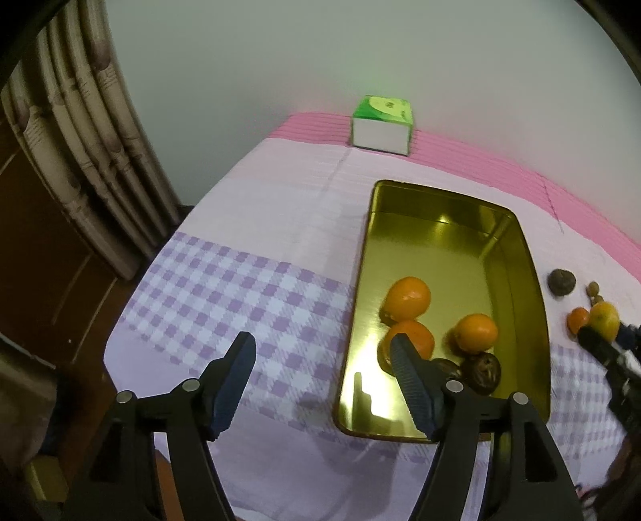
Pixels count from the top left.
In this picture, how far from the camera is the spot at pixel (x=187, y=114)?
(A) 54.9cm (B) 27.9cm

A

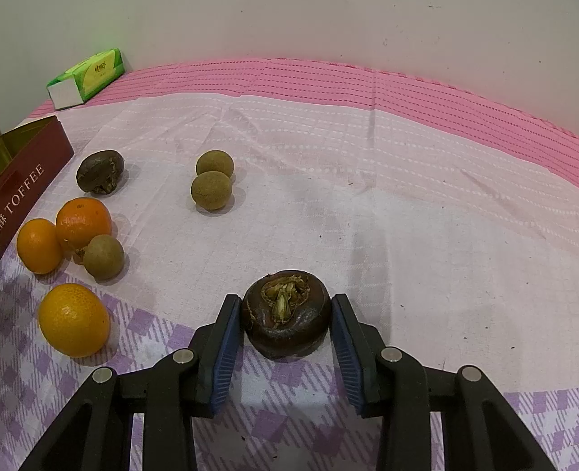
In this picture, how far from the camera is the spot at pixel (x=370, y=295)?
(A) 22.7cm (B) 13.1cm (C) 39.4cm (D) 7.5cm

B

